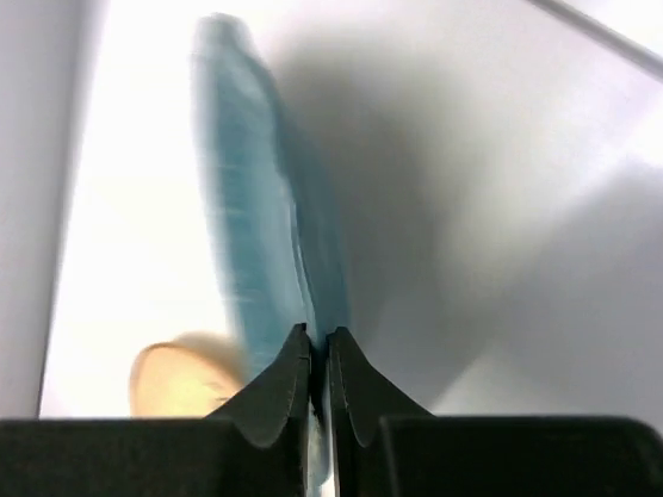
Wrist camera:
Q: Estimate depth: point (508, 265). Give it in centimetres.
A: 19.4 cm
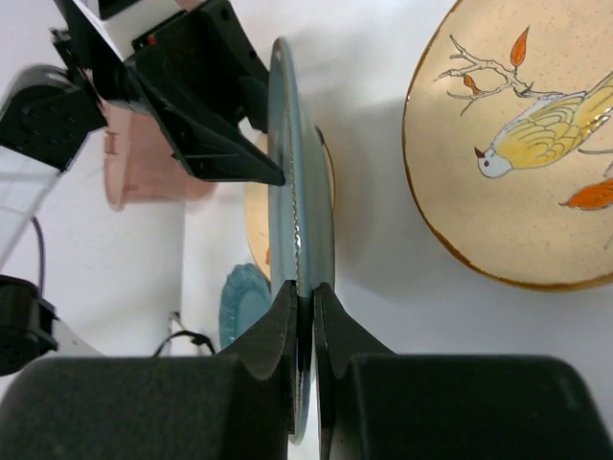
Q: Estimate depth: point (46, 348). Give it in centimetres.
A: 41.2 cm
